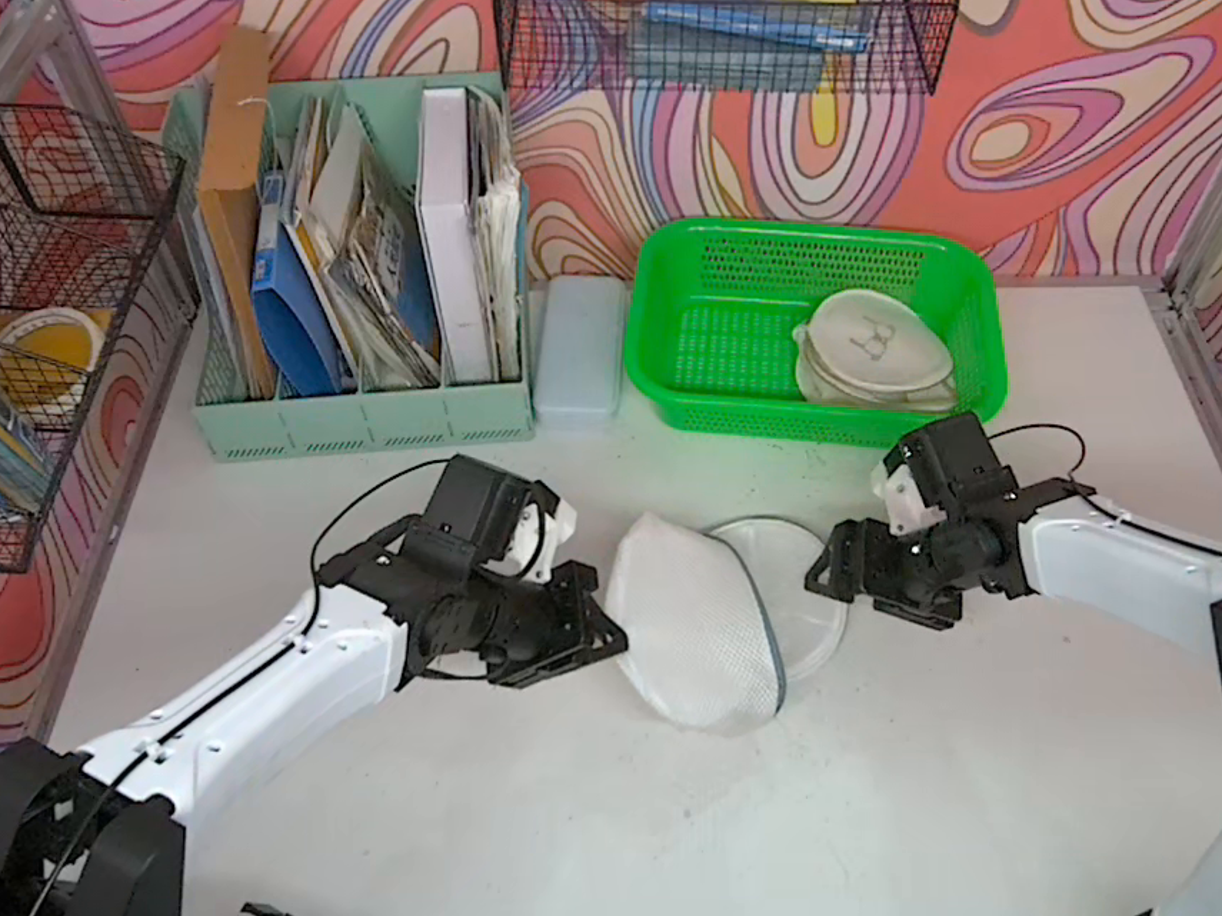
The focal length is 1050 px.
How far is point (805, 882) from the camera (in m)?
0.831
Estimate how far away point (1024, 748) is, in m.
0.898
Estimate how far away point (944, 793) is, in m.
0.868
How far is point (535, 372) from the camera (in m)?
1.114
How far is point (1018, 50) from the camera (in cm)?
103.1
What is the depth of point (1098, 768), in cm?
86.1
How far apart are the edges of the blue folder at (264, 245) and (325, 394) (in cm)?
16.0
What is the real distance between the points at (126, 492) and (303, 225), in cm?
37.4
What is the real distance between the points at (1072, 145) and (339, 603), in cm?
92.6
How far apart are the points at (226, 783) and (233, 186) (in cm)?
52.4
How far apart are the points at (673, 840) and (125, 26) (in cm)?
89.6
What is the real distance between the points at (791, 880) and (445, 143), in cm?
70.4
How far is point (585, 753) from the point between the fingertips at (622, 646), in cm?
12.2
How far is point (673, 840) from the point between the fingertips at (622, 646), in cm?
16.3
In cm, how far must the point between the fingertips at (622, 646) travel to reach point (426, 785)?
20.5
